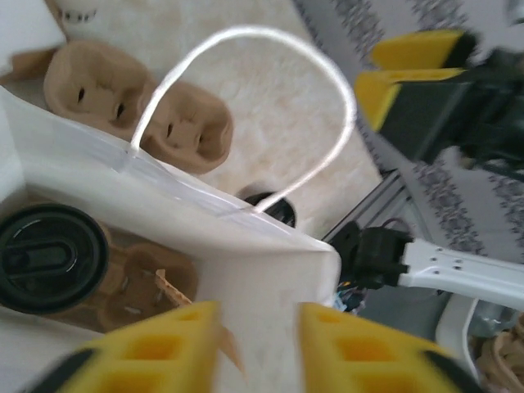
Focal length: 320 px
Question: I need to line up with the black lid @ (49, 258). How far sideways? Round it. Spell it out.
Answer: left by sixteen centimetres

Question: How far should the end effector advance along its axis to be level with the black lid @ (49, 258)? Round it. Spell it out.
Answer: thirteen centimetres

